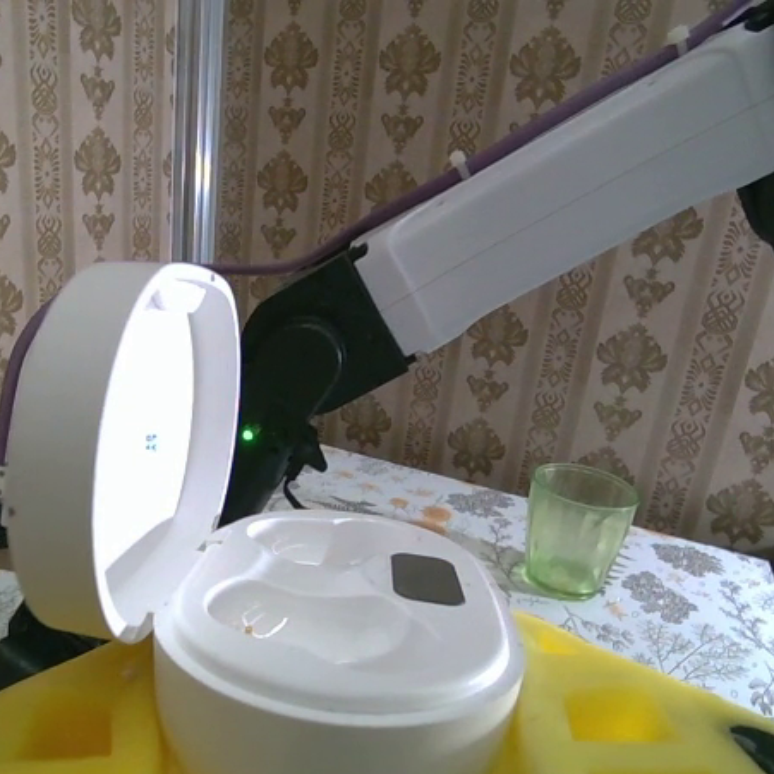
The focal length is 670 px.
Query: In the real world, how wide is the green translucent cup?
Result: Around 7.2 cm across.
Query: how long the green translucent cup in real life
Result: Around 10.9 cm long.
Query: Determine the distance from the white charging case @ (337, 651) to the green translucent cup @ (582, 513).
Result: Close to 48.5 cm.
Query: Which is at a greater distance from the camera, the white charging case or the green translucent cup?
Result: That's the green translucent cup.
